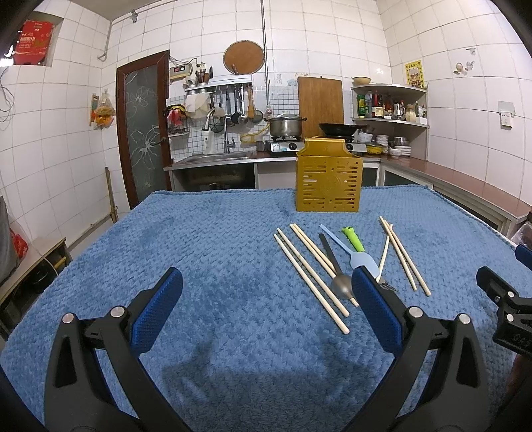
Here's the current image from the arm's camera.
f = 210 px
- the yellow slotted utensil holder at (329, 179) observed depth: 44 cm
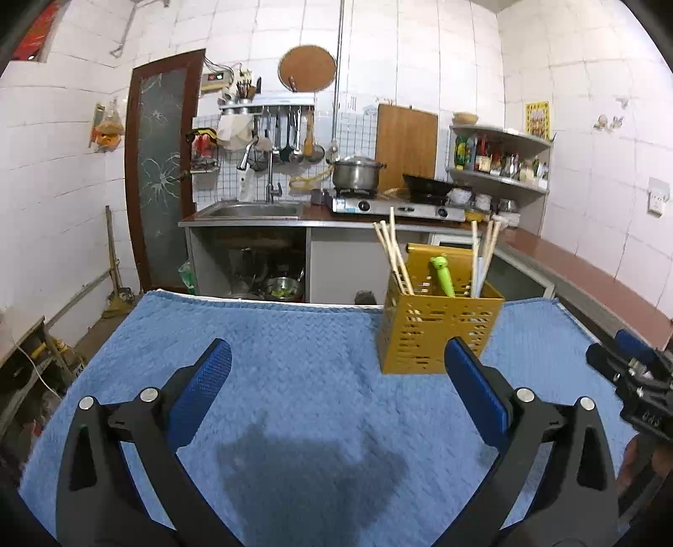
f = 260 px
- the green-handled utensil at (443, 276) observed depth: 34 cm
